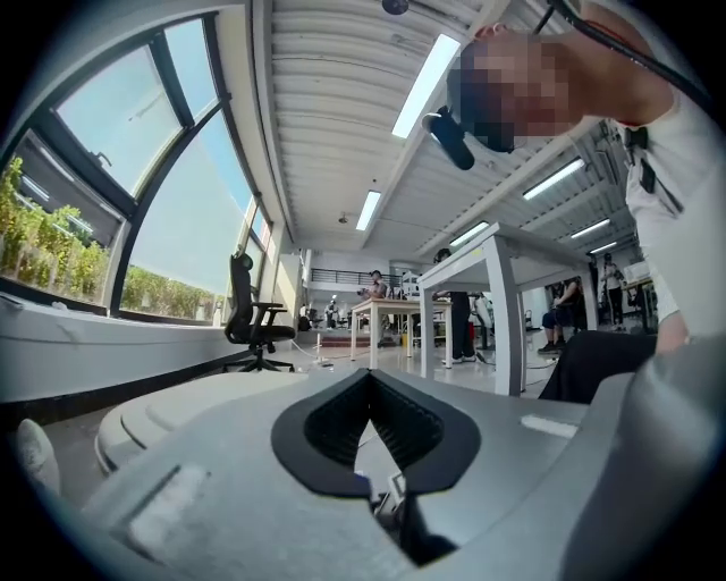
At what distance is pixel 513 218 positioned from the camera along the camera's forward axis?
3174 millimetres

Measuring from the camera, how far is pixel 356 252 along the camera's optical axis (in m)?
4.976

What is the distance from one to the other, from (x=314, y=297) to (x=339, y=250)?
4.936 feet

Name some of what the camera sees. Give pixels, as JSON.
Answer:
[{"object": "bin lid", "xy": [170, 414]}, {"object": "office chair", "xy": [252, 318]}]

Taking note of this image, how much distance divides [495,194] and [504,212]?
862 millimetres

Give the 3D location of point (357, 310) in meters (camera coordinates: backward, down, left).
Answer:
(-2.185, 0.331, 0.104)

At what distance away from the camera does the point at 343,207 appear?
339.1cm

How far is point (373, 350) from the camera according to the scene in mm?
1511

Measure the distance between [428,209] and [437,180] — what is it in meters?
0.817

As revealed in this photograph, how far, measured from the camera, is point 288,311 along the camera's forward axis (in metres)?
2.981

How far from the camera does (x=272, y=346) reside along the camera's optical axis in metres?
1.332

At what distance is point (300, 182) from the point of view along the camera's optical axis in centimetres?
267.2

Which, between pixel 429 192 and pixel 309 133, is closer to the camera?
pixel 309 133

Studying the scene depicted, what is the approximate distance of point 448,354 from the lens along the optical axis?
66.95 inches

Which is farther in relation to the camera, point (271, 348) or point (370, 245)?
point (370, 245)

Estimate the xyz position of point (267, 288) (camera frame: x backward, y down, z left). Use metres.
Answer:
(-2.968, 0.079, 1.855)

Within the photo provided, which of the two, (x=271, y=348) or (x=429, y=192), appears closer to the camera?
(x=271, y=348)

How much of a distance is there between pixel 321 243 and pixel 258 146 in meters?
3.027
